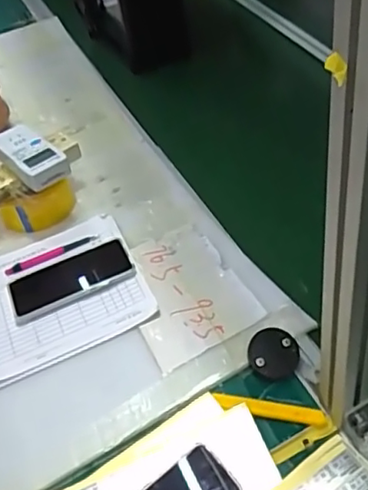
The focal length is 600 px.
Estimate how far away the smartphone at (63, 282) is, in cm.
79.7
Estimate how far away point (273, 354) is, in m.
0.69
